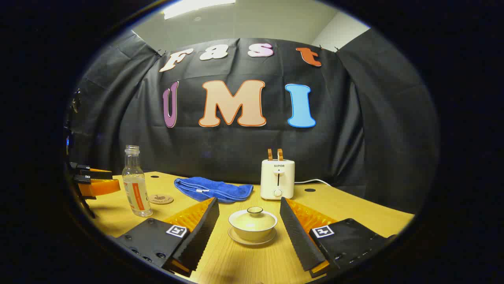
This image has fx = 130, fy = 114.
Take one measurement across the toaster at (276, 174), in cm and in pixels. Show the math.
Physical size ~ 13.2 cm
Opposite edges: (260, 174), (294, 175)
Size in pixels = sqrt((294 - 260)**2 + (175 - 174)**2) = 34 px
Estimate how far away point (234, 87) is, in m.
0.694
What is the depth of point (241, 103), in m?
0.685
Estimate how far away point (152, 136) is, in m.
0.649
